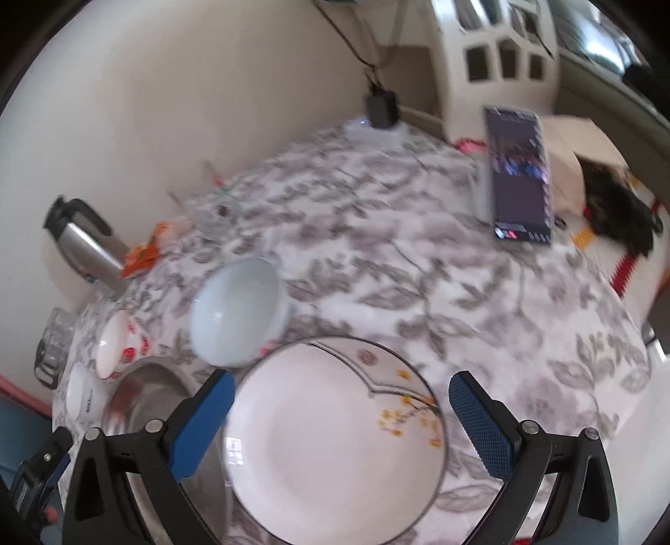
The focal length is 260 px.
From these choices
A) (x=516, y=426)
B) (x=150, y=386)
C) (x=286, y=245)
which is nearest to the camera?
(x=516, y=426)

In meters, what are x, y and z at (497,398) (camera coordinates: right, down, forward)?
(0.127, 0.083, 0.167)

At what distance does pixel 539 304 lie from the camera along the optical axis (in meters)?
0.19

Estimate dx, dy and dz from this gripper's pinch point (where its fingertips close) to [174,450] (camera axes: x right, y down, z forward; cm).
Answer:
(-5.0, 0.9, -7.5)

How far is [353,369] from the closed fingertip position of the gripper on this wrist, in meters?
0.09

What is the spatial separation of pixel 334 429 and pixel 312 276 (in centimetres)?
16.0

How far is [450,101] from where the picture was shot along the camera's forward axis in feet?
0.91

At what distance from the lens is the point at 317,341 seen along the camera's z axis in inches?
8.37

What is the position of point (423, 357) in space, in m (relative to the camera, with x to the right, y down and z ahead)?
(0.070, 0.052, 0.205)

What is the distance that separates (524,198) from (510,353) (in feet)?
0.52

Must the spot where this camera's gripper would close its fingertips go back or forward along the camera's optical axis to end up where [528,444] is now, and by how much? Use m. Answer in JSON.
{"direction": "back", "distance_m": 0.078}

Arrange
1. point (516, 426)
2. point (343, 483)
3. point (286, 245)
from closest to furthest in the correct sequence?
point (516, 426), point (343, 483), point (286, 245)

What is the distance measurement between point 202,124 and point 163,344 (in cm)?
44.3

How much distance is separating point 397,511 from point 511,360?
155 millimetres

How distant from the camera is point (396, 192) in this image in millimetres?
314

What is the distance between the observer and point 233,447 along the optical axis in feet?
0.60

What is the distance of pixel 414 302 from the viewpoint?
0.757 ft

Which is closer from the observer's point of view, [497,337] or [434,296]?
[497,337]

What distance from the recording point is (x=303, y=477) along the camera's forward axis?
0.18m

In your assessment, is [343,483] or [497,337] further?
[497,337]

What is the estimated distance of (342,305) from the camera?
250 mm

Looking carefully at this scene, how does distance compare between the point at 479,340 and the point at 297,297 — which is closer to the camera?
the point at 479,340

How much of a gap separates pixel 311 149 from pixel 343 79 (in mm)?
212

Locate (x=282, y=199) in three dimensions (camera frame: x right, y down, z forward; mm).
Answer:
(-88, -147, 372)

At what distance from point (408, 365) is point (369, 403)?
49 mm

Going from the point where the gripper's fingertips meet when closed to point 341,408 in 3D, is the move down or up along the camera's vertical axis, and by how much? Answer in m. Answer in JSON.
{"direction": "down", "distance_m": 0.059}

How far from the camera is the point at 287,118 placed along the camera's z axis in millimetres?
463
